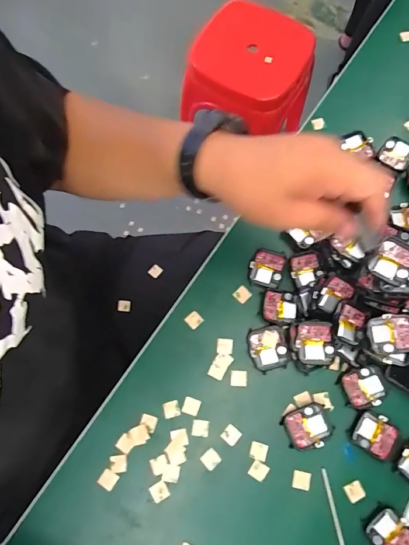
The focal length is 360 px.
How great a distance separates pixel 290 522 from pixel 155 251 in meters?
0.369

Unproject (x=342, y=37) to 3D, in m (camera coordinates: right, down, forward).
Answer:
(0.520, -0.886, 1.350)

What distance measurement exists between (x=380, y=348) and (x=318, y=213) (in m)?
0.166

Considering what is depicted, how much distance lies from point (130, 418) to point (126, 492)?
0.220ft

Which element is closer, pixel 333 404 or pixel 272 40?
pixel 333 404

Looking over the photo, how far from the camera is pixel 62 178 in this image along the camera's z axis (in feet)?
1.269

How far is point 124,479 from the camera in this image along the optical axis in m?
0.354

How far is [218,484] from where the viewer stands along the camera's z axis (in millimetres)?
351

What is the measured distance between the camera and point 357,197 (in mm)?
258

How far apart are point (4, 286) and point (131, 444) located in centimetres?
20.7

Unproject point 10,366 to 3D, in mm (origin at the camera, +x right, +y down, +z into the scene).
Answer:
(-154, 75, 286)

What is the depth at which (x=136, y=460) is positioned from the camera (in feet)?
1.173

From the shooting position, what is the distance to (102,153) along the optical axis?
1.118 feet

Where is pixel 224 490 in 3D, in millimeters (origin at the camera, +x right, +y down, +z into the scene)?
(19, 213, 350)

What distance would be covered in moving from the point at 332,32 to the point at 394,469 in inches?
62.29

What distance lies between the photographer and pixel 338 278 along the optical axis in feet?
1.221

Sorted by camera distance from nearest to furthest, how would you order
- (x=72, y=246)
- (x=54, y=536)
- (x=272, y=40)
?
(x=54, y=536) → (x=72, y=246) → (x=272, y=40)

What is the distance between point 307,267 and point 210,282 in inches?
4.32

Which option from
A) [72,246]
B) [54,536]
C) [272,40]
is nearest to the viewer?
[54,536]

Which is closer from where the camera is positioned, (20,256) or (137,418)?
(20,256)

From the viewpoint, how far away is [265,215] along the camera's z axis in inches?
11.17

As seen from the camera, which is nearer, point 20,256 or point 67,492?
point 20,256

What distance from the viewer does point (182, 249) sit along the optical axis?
544 mm
